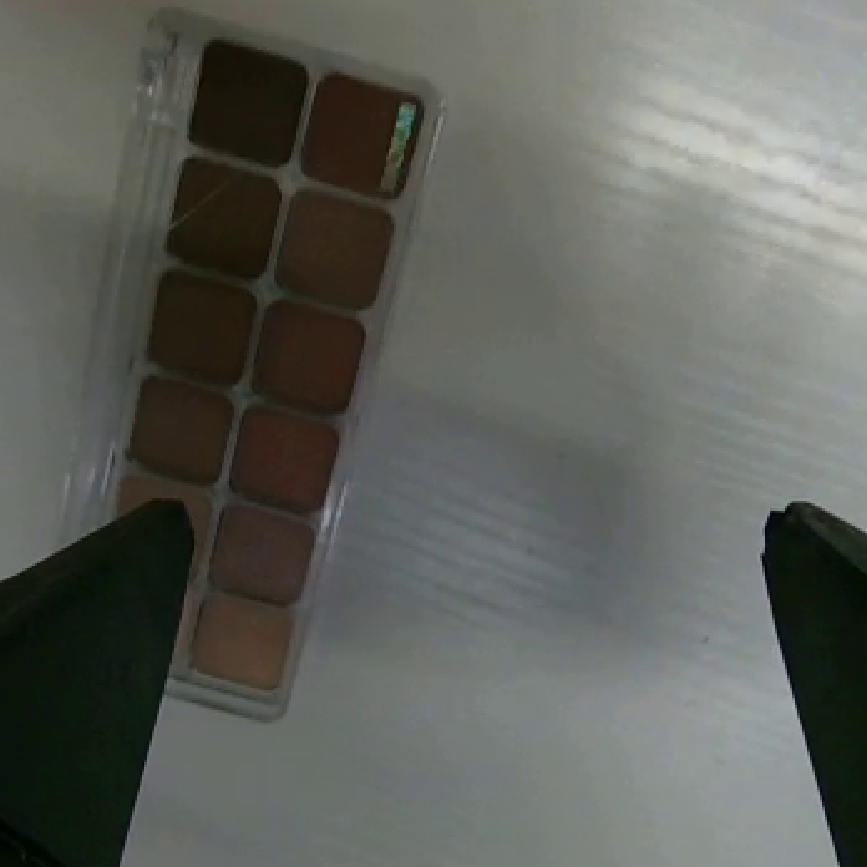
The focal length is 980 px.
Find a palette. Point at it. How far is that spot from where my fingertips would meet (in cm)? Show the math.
Where the fingertips would meet: pixel (475, 521), depth ≈ 14.9 cm
Palette: pixel (280, 155), depth ≈ 17.6 cm
Forward = object depth − fingertip depth = 17.6 − 14.9 = 2.7 cm
Right of the fingertips ≈ -3.6 cm
Down from the fingertips ≈ -6.1 cm
Total distance = √(forward² + right² + down²) = √(2.7² + (-3.6)² + (-6.1)²) = 7.6 cm
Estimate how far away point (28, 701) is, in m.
0.10
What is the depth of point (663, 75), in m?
0.17
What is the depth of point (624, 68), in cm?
17.3
